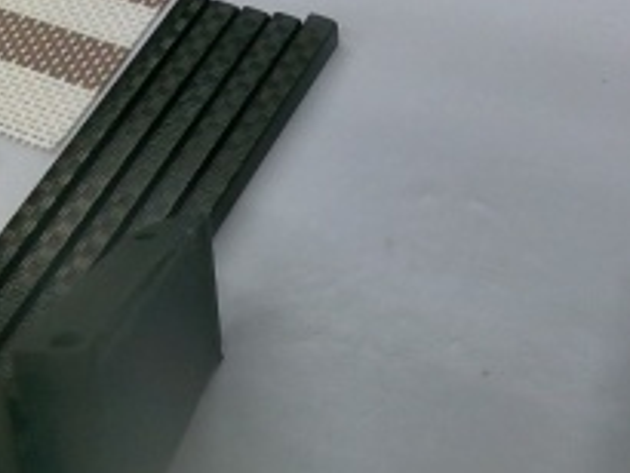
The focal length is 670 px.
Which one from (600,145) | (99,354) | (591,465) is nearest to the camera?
(99,354)

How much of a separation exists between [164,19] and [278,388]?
0.248 ft

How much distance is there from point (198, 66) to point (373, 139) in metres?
0.036

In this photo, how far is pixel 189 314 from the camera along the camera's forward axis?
82 mm

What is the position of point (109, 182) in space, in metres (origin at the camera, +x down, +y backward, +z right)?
(-0.009, -0.117, -0.034)

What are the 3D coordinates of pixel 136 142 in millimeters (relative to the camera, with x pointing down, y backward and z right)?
(-16, -120, -30)

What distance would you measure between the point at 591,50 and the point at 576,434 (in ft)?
0.245

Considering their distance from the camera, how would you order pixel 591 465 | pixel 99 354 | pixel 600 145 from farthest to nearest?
pixel 600 145 > pixel 591 465 > pixel 99 354

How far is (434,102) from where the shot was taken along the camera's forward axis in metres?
0.123

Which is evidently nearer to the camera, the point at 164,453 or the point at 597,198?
the point at 164,453

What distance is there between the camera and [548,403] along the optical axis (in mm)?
97

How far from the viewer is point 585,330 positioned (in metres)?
0.101

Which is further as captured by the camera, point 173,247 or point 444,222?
point 444,222

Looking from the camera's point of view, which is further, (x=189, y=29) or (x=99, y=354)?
(x=189, y=29)

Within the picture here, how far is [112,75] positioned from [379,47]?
52 mm

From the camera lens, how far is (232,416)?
101 millimetres

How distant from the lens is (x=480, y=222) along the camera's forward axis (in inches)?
4.37

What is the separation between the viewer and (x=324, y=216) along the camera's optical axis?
0.115 meters

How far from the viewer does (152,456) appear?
2.84 inches

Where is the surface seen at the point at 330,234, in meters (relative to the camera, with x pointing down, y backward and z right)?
(0.000, -0.113, 0.003)

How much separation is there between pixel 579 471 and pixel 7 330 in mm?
87

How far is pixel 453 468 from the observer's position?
0.094 m

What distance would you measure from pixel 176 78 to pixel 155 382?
0.071 meters
